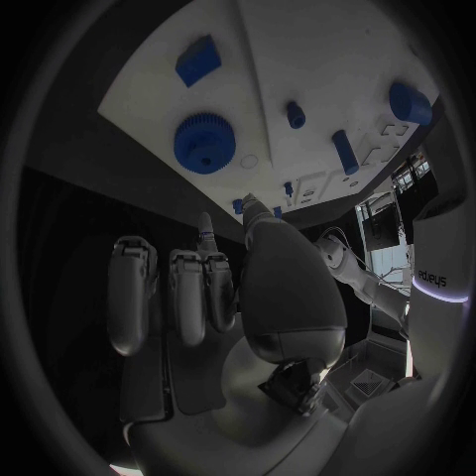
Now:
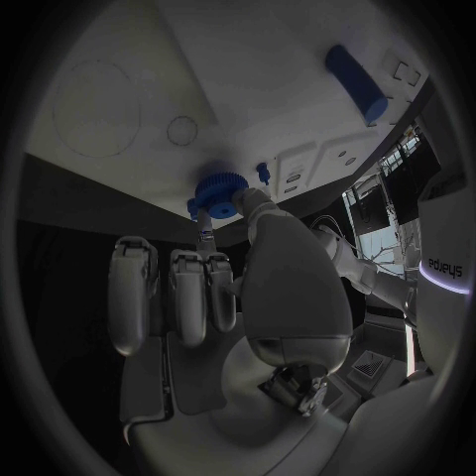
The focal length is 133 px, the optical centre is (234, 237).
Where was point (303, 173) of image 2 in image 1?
[316, 190]
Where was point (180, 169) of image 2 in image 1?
[239, 180]
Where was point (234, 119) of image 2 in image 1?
[280, 163]
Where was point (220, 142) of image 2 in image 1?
[267, 169]
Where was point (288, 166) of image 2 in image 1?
[305, 185]
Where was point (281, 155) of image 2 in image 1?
[301, 178]
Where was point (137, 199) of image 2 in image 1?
[201, 194]
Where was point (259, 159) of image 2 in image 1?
[286, 180]
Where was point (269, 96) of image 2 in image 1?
[299, 154]
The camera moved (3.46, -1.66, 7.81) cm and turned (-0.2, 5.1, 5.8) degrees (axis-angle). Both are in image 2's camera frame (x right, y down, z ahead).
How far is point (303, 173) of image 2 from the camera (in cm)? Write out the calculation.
In image 1: (316, 190)
Lens distortion: too large to triangulate
Depth ≈ 18.3 cm
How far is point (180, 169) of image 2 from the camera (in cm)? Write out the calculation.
In image 1: (239, 180)
Lens distortion: too large to triangulate
Depth ≈ 11.7 cm
